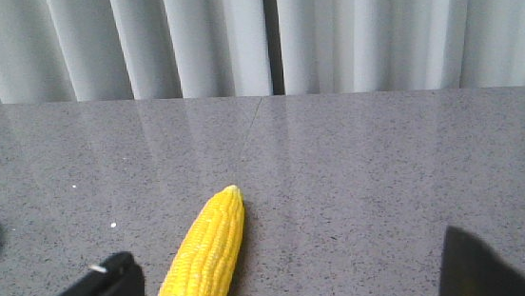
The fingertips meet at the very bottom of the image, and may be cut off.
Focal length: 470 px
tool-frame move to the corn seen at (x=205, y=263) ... 67 mm left, 137 mm down, 214 mm forward
